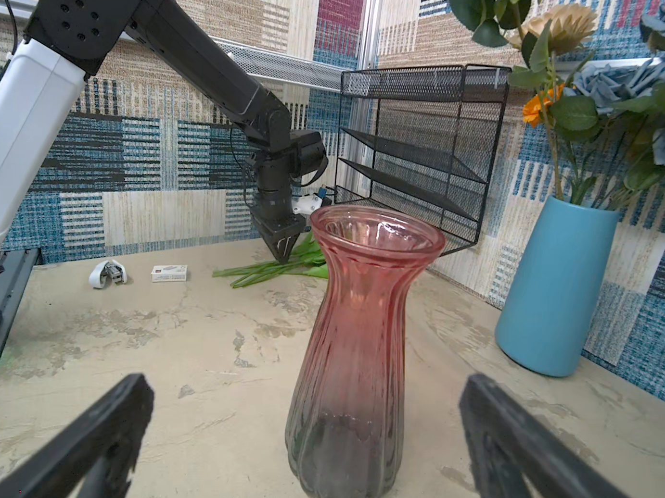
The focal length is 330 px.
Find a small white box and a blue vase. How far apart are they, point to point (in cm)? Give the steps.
Small white box: at (165, 272), depth ≈ 56.8 cm
Blue vase: at (543, 324), depth ≈ 41.9 cm
Gap in the image plane ≈ 55.4 cm
Depth gap = 56.8 - 41.9 = 14.9 cm
Total distance = √(gap in the image plane² + depth gap²) = √(55.4² + 14.9²) = 57.4 cm
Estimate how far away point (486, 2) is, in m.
0.308
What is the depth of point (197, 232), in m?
0.783
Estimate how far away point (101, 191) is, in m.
0.663
